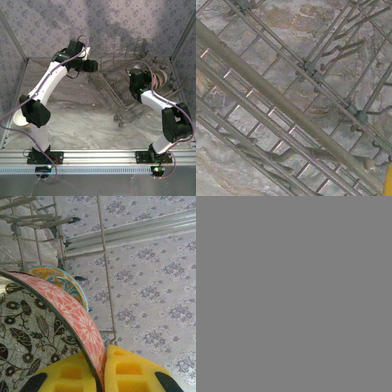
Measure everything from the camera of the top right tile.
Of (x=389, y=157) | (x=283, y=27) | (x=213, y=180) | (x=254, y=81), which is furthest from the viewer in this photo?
(x=389, y=157)

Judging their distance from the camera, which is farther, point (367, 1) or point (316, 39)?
point (367, 1)

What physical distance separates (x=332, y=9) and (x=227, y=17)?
14.3cm

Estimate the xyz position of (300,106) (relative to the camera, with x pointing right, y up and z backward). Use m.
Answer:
(0.007, -0.010, -0.377)

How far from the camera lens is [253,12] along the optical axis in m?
0.360

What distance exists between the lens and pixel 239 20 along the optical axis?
0.353 meters

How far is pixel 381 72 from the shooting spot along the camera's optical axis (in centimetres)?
42.9

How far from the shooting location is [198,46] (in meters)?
0.331

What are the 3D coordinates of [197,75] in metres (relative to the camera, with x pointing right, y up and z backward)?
(-0.106, 0.025, -0.333)

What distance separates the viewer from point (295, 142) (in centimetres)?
15.0

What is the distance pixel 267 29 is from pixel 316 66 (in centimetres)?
7.8

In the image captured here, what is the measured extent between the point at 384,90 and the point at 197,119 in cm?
25.1

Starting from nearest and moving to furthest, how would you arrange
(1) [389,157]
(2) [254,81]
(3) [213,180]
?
(2) [254,81]
(3) [213,180]
(1) [389,157]

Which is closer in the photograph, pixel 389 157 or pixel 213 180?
pixel 213 180

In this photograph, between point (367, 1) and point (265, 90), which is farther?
point (367, 1)

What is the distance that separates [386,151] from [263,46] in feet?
0.698

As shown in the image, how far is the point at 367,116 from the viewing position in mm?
406

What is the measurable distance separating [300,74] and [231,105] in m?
0.085

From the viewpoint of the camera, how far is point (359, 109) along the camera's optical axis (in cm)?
41.1

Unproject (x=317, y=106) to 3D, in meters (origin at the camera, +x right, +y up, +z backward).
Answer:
(0.029, -0.010, -0.385)

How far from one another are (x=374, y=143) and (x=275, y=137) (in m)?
0.138

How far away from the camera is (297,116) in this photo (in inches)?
4.24

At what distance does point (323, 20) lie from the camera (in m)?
0.398
